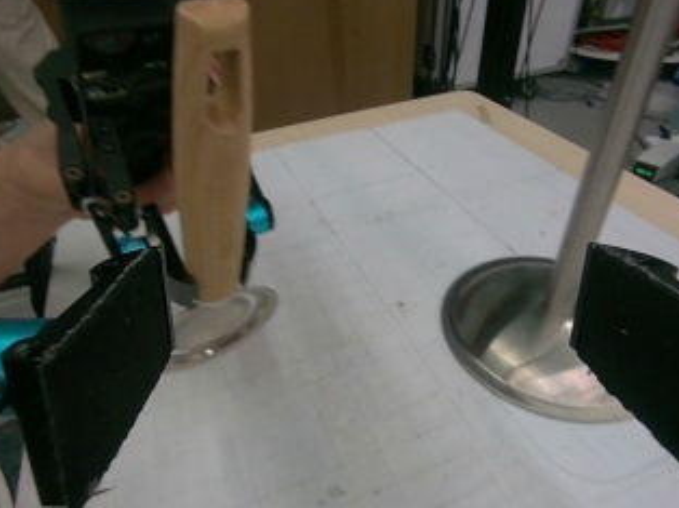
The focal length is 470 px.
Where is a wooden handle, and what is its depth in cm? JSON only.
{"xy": [206, 210], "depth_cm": 14.6}
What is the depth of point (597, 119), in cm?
202.7
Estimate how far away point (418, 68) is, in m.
2.211
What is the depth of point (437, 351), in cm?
31.5
